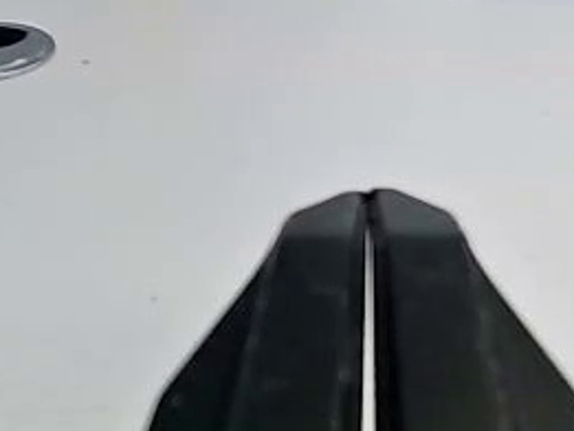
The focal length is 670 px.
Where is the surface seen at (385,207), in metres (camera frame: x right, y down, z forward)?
(0.013, -0.001, 0.089)

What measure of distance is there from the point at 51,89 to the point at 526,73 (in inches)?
8.83

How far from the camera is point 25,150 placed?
25.1cm

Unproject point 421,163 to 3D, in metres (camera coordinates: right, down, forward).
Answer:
(0.052, -0.020, 0.255)

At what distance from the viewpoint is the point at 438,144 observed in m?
0.27

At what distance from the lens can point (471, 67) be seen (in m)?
0.33

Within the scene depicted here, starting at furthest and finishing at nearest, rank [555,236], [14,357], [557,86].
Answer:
[557,86] > [555,236] > [14,357]

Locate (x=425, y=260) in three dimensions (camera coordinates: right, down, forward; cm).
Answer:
(1.6, 0.5, 7.8)

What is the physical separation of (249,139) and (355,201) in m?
0.17

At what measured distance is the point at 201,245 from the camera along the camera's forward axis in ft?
0.69

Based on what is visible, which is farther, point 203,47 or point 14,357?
point 203,47

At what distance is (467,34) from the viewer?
366mm

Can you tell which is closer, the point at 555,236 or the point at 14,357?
the point at 14,357

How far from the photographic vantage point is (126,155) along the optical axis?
251 mm

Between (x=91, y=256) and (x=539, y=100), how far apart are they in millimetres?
214

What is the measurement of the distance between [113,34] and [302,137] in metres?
0.13

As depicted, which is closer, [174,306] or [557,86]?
[174,306]

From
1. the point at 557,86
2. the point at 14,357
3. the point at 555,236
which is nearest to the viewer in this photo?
the point at 14,357

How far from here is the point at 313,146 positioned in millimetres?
262

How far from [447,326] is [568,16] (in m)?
0.39

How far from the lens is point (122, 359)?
0.17m

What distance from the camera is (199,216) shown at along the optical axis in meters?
0.22

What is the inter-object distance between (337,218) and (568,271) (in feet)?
0.48
